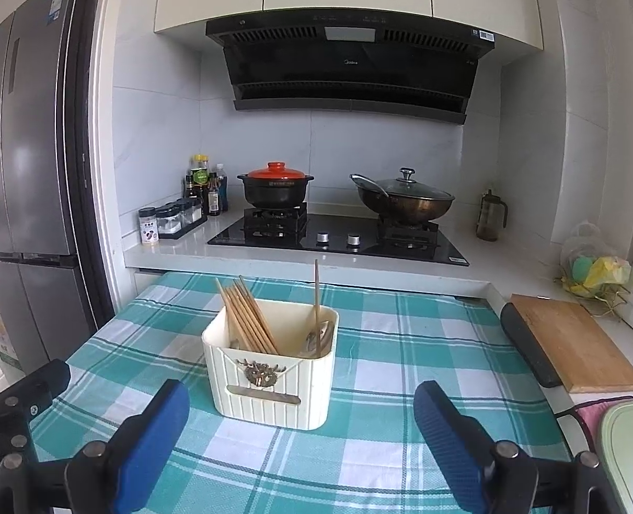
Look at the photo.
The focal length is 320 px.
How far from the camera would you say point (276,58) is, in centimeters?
Somewhere near 97.1 cm.

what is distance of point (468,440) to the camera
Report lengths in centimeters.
7.9 cm or so.

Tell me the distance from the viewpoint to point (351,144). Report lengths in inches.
It's roughly 48.3 in from the lens.

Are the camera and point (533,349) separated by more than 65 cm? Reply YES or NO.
NO.

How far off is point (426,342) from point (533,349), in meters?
~0.217 m

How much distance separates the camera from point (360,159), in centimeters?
Looks like 124.3 cm.

